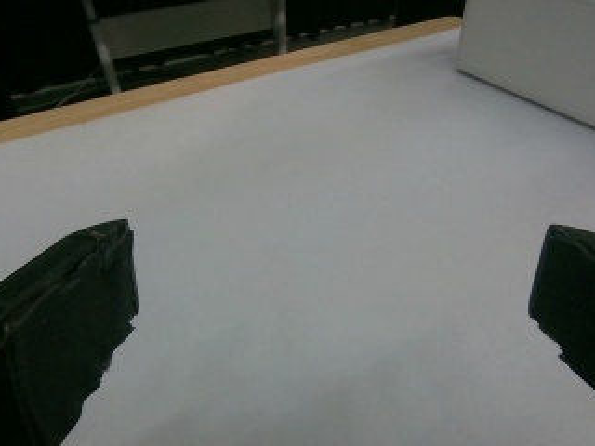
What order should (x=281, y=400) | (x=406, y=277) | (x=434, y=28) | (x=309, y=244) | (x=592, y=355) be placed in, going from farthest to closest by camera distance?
(x=434, y=28) → (x=309, y=244) → (x=406, y=277) → (x=281, y=400) → (x=592, y=355)

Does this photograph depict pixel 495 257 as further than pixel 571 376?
Yes

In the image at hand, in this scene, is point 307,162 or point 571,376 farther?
point 307,162

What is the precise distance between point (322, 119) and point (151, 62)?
1.962 m

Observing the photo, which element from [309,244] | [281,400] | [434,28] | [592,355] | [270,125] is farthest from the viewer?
[434,28]

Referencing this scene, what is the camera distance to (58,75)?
1.902m

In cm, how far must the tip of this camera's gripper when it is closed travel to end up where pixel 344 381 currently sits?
9.4

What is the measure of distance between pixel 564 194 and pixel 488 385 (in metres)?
0.170

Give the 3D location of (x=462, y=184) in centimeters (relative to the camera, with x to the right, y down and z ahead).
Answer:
(11.8, -2.7, 28.9)

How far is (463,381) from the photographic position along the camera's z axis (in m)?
0.181

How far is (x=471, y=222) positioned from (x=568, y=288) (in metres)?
0.190

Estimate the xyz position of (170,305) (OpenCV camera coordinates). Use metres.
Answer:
(-0.068, 0.044, 0.213)

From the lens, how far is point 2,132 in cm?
38.4

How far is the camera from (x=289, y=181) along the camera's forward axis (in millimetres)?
296

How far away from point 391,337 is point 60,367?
16.2 cm

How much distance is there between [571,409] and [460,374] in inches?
1.80

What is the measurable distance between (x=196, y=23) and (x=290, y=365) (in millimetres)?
1741

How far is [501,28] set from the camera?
0.375 m

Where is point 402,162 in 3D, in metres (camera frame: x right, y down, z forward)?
(0.081, -0.047, 0.312)

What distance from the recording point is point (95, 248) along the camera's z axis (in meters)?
0.075

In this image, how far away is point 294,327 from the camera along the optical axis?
0.203 meters

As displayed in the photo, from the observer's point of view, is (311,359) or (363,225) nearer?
(311,359)

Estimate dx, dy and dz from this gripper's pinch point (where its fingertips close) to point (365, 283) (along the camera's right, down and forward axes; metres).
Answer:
(0.028, 0.026, 0.110)

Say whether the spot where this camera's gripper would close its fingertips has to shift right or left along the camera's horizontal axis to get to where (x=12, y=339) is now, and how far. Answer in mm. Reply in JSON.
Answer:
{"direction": "left", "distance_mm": 48}

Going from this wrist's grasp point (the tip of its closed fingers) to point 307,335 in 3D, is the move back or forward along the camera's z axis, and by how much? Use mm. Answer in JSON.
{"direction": "forward", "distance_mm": 86}

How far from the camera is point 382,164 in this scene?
31.0 centimetres

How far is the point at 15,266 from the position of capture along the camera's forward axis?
0.234 m
